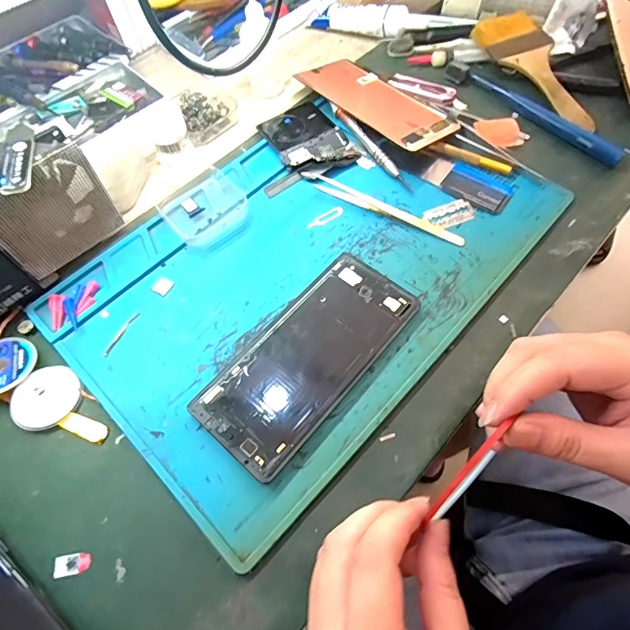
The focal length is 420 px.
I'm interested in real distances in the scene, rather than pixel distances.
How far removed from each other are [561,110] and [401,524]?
38.9 centimetres

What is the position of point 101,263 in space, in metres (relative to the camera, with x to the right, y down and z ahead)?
(-0.169, -0.041, 0.330)

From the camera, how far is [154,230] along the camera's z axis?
342 millimetres

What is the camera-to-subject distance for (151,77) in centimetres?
44.9

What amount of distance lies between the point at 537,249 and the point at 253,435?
0.258 metres

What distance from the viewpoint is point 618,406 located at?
20.1cm

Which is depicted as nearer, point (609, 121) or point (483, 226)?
point (483, 226)

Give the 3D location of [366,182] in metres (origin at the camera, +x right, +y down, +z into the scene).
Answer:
(0.045, -0.116, 0.364)

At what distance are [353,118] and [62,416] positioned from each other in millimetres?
337

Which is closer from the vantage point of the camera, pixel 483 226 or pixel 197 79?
pixel 483 226

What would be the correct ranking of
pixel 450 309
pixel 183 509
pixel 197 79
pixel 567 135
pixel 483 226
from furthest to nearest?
pixel 197 79 > pixel 567 135 > pixel 483 226 > pixel 450 309 > pixel 183 509

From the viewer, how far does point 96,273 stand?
32.4cm

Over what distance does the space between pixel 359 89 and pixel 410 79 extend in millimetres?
61

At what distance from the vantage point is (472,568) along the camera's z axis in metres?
0.425

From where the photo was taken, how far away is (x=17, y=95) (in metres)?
0.399

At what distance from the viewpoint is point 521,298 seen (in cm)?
30.9

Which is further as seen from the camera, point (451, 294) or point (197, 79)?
point (197, 79)

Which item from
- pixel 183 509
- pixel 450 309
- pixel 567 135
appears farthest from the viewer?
pixel 567 135

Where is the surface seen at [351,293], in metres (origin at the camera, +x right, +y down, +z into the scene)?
(0.027, -0.016, 0.308)

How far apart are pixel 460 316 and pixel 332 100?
240 millimetres

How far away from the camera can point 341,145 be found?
38.3 cm

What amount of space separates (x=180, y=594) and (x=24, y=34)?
22.65 inches

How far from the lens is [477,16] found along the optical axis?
1.498 ft
